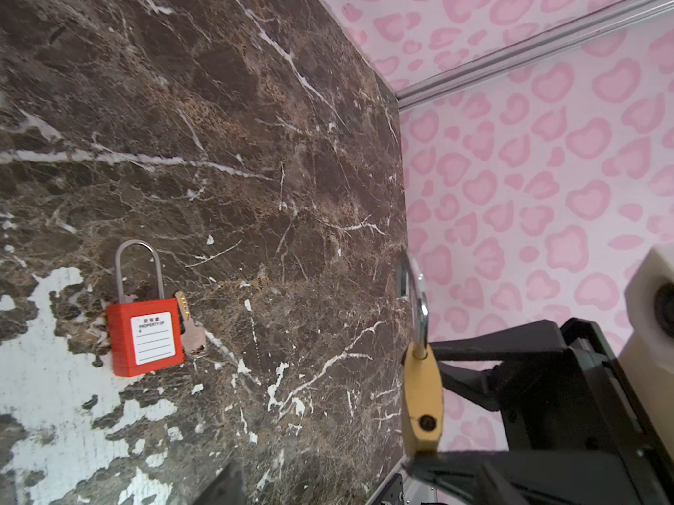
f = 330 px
1. True or false: from the camera, it is false that the red padlock located at 145,335 is left of the brass padlock located at 423,397?
false
2. Working leftmost-first in the camera view, which should be grasped before the other, the brass padlock located at 423,397 or the small key located at 189,331?
the small key
3. In a depth image where larger numbers mean farther from the camera, which would have the larger value, the brass padlock located at 423,397 or the red padlock located at 145,335?
the red padlock
4. If you push the red padlock located at 145,335 sideways from its left side, as seen from the camera, does it move away from the gripper or toward the gripper?
toward the gripper
5. Were the photo reflected across its horizontal midline, where would the small key located at 189,331 end up, left or right?
left
